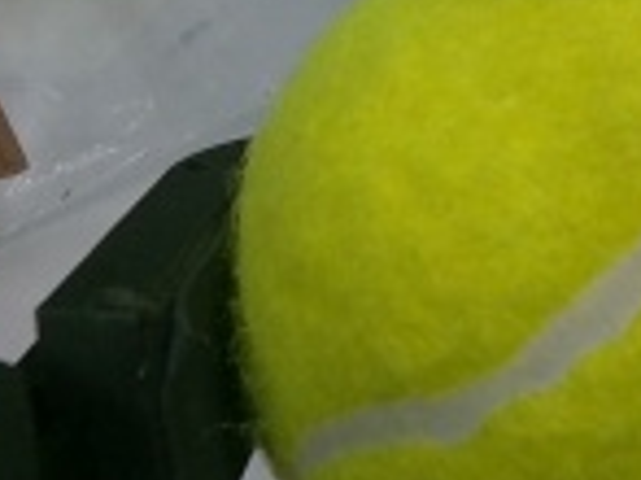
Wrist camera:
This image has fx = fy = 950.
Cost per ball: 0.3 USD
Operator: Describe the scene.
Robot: A bright yellow-green ball with a pale curved seam fills the right side of this close-up. A dark, angular part sits beside it on the left. Behind them is a pale greyish surface, with a small brown patch at the left edge.
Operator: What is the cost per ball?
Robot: 0.3 USD
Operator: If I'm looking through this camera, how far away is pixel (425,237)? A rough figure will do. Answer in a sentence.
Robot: Relative to the camera, pixel (425,237) sits at a depth of 63 mm.
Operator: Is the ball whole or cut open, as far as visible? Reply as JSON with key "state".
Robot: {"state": "whole"}
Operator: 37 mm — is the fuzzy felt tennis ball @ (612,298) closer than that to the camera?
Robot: No
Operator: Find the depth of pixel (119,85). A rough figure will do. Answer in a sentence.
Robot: Relative to the camera, pixel (119,85) sits at a depth of 306 mm.
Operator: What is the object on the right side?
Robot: A yellow-green tennis ball
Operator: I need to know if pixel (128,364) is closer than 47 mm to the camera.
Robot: No
